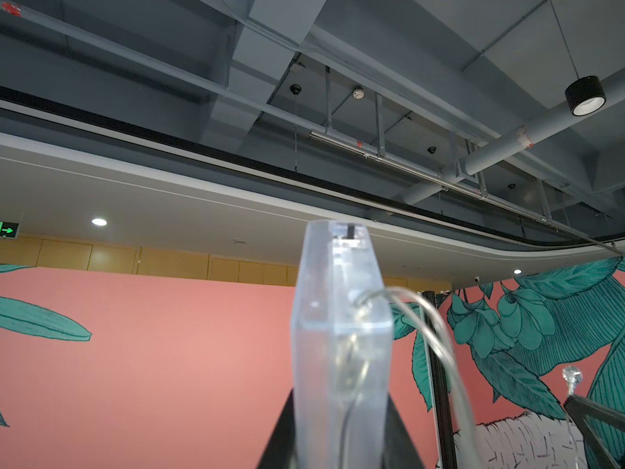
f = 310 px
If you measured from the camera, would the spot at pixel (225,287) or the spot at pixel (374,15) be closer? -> spot at pixel (225,287)
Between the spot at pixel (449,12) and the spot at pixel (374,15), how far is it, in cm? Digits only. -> 57
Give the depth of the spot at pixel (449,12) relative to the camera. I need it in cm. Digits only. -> 217
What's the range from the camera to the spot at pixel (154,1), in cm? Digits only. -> 217
